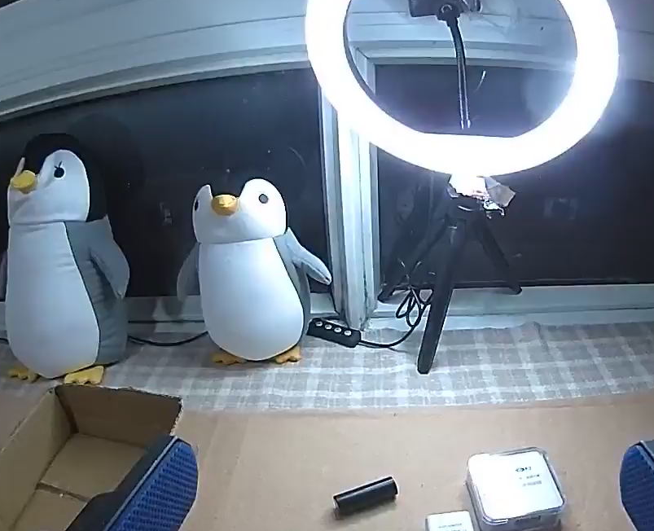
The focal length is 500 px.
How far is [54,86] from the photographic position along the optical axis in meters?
0.521

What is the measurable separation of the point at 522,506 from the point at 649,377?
0.270 meters

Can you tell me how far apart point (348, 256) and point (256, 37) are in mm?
270

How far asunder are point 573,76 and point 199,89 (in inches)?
16.43

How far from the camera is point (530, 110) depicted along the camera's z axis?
0.530 metres

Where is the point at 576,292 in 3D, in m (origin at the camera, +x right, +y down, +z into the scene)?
(0.337, 0.035, 0.624)

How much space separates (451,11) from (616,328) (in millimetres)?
442

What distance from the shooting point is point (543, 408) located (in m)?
0.459

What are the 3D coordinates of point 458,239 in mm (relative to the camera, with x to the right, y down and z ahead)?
(136, -27, 512)

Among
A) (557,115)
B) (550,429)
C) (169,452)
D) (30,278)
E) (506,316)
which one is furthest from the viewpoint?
(506,316)

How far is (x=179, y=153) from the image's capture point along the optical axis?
23.98 inches

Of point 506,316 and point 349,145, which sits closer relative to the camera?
point 349,145

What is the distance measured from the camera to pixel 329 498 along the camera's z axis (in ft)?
1.287

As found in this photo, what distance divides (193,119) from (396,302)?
1.137ft

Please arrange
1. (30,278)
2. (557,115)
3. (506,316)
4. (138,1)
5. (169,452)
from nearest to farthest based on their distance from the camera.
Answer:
(169,452)
(557,115)
(138,1)
(30,278)
(506,316)

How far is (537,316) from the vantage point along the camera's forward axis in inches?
24.10

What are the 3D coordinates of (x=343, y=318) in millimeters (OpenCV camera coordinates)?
(20, 66, 637)

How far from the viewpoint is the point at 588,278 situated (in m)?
0.631

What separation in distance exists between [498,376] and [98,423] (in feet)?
1.409

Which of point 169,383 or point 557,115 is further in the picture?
point 169,383

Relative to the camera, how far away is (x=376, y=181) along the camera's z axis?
0.573 m

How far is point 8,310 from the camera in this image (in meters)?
0.562

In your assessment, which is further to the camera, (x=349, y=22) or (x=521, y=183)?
(x=521, y=183)
